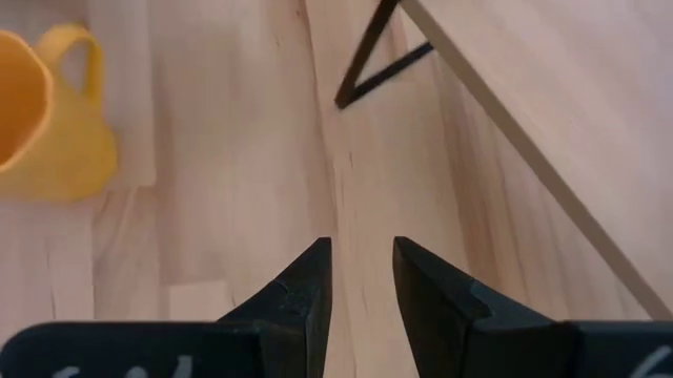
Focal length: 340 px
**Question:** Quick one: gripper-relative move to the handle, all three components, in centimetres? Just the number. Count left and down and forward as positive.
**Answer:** [17.0, -7.2, 12.4]

